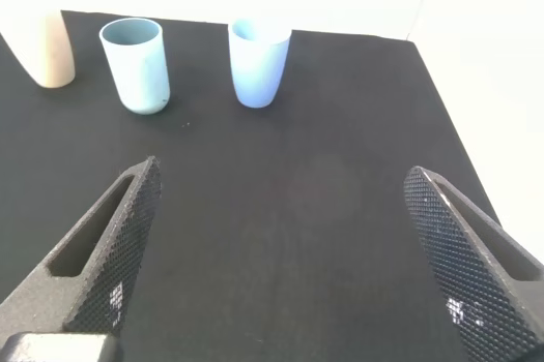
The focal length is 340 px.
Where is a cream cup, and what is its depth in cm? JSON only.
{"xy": [36, 39], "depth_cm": 42.2}
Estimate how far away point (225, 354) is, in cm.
27.2
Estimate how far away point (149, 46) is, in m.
0.382
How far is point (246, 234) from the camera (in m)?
0.346
